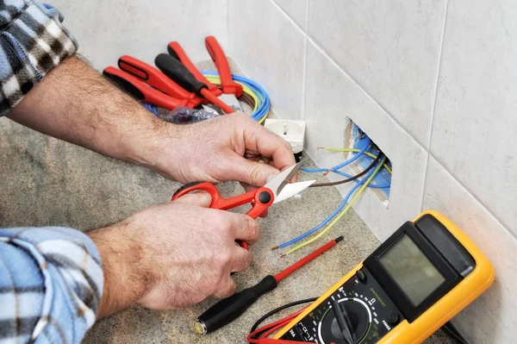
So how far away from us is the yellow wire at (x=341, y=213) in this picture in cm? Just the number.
108.6
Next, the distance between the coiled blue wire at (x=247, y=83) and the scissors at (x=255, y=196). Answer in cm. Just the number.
34.2
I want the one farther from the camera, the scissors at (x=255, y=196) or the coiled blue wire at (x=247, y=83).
coiled blue wire
